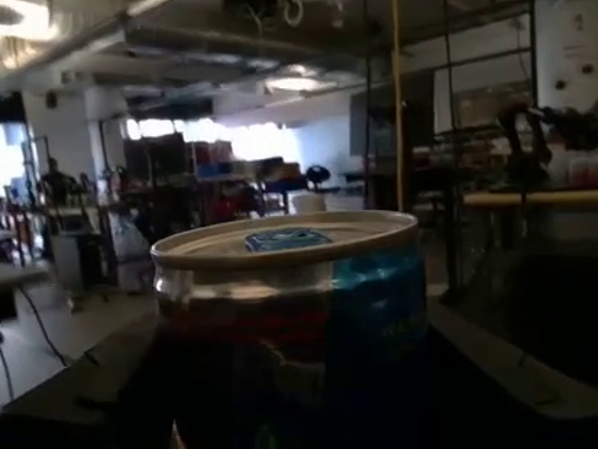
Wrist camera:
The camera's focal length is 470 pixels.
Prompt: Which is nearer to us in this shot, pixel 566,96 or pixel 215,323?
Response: Pixel 215,323

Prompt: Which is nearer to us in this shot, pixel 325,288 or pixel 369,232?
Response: Pixel 325,288

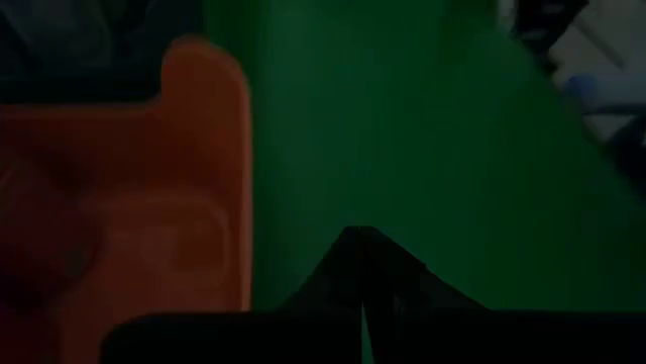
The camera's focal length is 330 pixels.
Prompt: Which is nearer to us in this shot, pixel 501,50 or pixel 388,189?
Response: Pixel 388,189

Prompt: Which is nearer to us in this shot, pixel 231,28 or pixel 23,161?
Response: Pixel 23,161

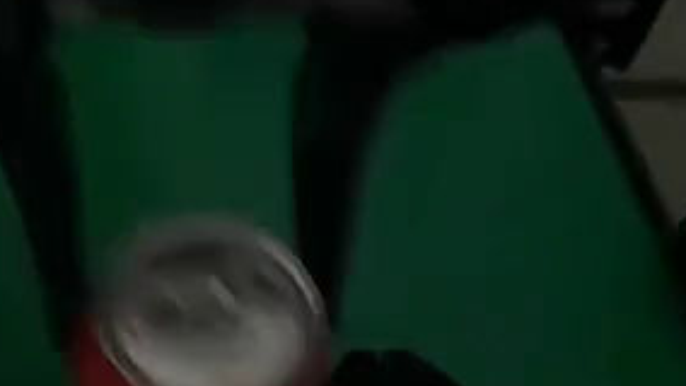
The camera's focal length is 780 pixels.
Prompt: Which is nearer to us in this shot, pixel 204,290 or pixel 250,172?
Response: Pixel 204,290

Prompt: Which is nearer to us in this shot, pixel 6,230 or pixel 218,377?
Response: Pixel 218,377

